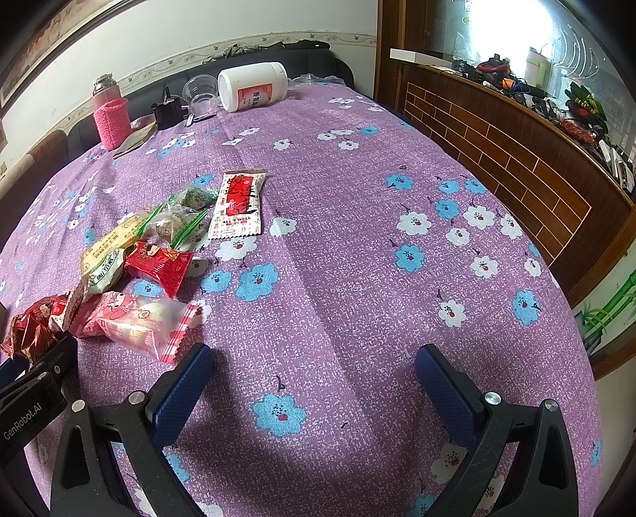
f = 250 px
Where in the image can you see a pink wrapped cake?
(131, 322)
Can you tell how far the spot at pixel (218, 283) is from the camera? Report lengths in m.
About 0.132m.
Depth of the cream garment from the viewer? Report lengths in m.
No cream garment in view.
